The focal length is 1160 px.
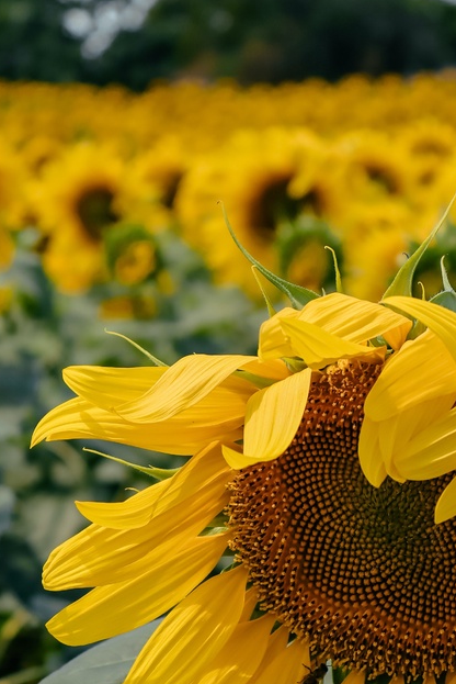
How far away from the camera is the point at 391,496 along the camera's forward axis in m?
1.06

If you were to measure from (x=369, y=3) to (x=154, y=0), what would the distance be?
6.70 metres

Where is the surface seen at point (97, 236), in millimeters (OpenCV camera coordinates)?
(-512, -412, 4597)

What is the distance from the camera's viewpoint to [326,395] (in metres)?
1.07

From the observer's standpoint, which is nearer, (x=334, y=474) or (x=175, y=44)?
(x=334, y=474)

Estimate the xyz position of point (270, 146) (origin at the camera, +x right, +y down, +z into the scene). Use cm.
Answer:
(15, -70, 419)

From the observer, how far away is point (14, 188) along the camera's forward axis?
3455mm

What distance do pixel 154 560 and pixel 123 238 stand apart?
2.85 m

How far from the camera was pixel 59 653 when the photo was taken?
2162mm

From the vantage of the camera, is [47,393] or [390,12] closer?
[47,393]

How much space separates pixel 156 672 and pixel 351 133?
189 inches

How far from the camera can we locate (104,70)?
19740 millimetres

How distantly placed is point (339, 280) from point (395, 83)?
11.5m

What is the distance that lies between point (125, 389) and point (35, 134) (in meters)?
6.71

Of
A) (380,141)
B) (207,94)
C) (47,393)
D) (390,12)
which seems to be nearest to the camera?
(47,393)

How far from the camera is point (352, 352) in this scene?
0.95 meters

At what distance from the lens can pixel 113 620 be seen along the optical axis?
3.60 ft

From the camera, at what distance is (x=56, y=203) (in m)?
4.50

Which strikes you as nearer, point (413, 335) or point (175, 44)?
point (413, 335)

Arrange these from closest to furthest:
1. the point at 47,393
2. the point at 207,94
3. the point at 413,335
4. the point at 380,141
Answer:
the point at 413,335, the point at 47,393, the point at 380,141, the point at 207,94

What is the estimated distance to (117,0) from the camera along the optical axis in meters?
21.2

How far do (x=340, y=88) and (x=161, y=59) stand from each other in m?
9.91

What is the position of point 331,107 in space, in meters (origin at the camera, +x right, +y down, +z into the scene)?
(0.83, -1.87, 9.28)
